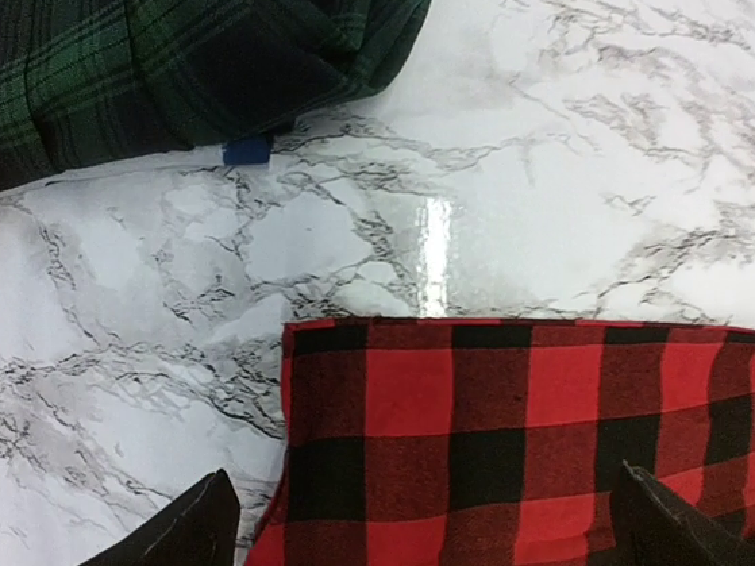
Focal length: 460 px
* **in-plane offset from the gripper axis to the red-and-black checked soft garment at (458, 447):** right 0.016 m / down 0.069 m
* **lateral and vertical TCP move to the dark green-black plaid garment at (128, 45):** left 0.110 m / up 0.107 m
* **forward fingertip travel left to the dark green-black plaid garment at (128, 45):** 0.092 m
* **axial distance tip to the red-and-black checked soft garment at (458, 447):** 0.081 m
